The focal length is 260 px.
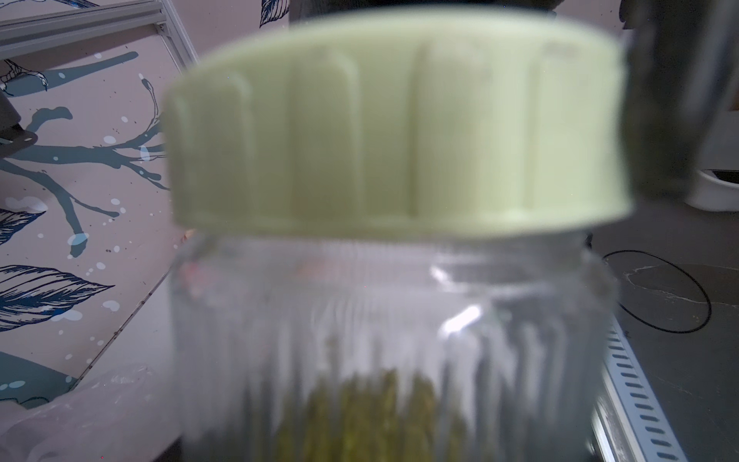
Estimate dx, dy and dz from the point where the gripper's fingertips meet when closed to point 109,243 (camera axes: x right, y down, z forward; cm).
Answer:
(-51.8, -1.7, 42.3)

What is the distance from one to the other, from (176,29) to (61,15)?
207mm

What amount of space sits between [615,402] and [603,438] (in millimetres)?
47

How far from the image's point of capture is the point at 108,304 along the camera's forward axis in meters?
0.514

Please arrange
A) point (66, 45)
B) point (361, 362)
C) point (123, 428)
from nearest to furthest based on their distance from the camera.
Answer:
point (361, 362) → point (123, 428) → point (66, 45)

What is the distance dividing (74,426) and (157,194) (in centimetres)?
59.5

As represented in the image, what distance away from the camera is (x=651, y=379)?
0.334 meters

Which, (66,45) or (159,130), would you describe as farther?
(159,130)

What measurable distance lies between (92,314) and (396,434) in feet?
2.260

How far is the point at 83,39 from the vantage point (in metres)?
0.447

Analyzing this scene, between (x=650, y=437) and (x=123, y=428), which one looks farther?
(x=650, y=437)

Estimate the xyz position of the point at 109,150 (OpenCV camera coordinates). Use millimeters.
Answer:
(-515, -141, 516)

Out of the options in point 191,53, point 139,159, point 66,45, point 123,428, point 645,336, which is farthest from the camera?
point 191,53

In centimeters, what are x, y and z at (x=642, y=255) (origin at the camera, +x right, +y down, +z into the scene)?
(48.4, 4.8, 45.6)

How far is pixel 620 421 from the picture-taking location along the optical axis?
0.309 metres

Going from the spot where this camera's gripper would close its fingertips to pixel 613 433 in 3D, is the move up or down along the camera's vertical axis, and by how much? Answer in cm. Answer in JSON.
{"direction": "down", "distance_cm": 17.7}

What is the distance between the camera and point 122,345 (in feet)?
1.563

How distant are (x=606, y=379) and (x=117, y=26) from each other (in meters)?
0.971

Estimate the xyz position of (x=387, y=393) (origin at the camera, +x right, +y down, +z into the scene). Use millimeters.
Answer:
(5, 45, 75)

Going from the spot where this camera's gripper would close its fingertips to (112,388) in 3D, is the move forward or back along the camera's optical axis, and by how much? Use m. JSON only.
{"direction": "forward", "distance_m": 0.079}

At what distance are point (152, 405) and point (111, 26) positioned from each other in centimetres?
64.1

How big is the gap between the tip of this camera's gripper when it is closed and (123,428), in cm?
18.6

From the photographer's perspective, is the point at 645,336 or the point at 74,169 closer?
the point at 645,336

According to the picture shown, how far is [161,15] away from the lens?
22.35 inches

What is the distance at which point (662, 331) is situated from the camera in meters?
0.371

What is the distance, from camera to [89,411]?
6.09 inches

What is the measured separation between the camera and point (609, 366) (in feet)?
1.141
